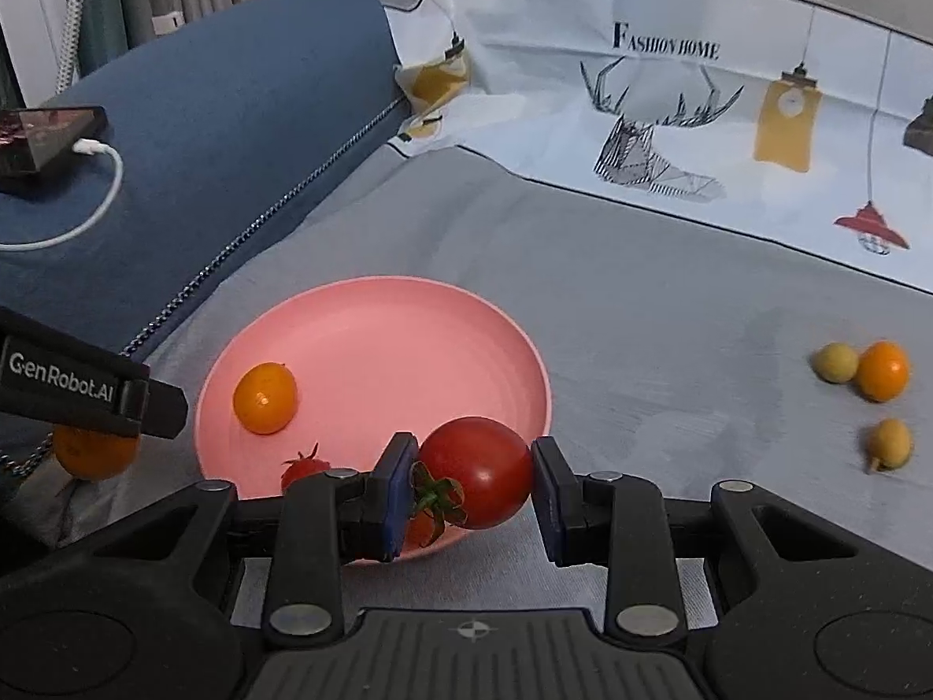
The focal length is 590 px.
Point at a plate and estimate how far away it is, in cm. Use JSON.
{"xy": [383, 357], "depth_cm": 35.2}
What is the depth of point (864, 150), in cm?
49.1
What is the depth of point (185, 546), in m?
0.070
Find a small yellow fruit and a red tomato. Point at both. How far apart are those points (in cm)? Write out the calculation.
Small yellow fruit: at (890, 446), depth ≈ 27.6 cm
Red tomato: at (479, 464), depth ≈ 12.3 cm
Gap in the image plane ≈ 24.5 cm
Depth gap = 27.6 - 12.3 = 15.3 cm
Straight-line distance = sqrt(gap in the image plane^2 + depth gap^2) = sqrt(24.5^2 + 15.3^2) = 28.9 cm
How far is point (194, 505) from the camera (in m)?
0.083
